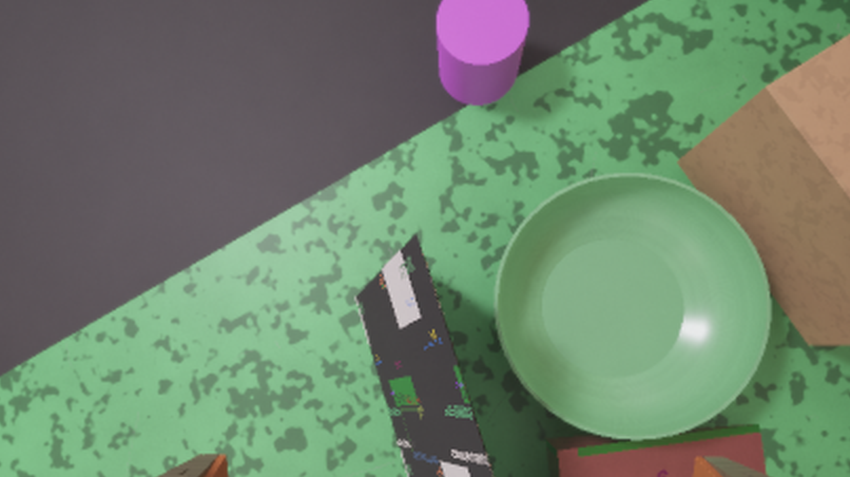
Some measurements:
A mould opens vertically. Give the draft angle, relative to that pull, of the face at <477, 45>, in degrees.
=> 90
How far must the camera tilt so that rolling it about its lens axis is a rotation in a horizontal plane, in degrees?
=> 11
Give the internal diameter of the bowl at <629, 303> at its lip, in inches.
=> 3.6
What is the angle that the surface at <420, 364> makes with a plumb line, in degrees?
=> 22
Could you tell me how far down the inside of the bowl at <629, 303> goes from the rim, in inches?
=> 0.9
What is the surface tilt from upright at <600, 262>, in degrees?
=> 90
